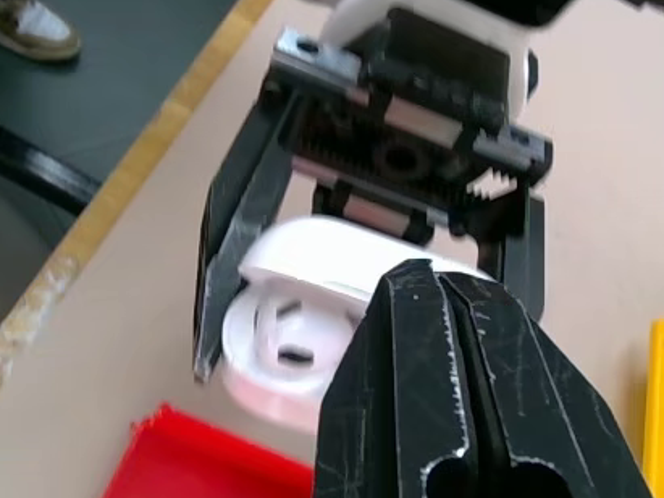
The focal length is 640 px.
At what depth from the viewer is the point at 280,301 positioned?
0.133 meters

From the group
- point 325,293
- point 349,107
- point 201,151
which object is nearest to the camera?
point 325,293

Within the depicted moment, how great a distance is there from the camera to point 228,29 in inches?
14.75

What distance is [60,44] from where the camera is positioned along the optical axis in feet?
3.443

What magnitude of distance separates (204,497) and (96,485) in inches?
1.60

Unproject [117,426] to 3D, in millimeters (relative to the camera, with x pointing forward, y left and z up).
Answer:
(259, 84, -70)

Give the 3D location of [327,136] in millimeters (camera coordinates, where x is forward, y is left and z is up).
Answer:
(172, 1, 30)

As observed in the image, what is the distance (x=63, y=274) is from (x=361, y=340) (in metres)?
0.232

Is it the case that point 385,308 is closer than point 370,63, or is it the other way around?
point 385,308

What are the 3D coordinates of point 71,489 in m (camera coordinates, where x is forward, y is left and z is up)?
(0.245, 0.096, -0.089)

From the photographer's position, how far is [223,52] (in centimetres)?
36.7

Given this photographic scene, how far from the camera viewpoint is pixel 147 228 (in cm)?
30.0

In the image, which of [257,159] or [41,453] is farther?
[41,453]

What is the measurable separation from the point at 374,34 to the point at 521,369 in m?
0.112

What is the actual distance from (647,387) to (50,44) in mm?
1009

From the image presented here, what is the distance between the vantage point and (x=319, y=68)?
15.5 centimetres

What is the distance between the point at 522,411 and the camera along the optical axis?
0.061 meters

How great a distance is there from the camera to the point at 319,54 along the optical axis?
0.514ft

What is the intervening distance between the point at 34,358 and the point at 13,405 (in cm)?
1.9

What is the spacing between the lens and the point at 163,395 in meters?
0.271

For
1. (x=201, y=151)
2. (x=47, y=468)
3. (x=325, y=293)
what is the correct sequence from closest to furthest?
(x=325, y=293) → (x=47, y=468) → (x=201, y=151)

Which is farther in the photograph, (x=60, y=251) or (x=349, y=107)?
(x=60, y=251)
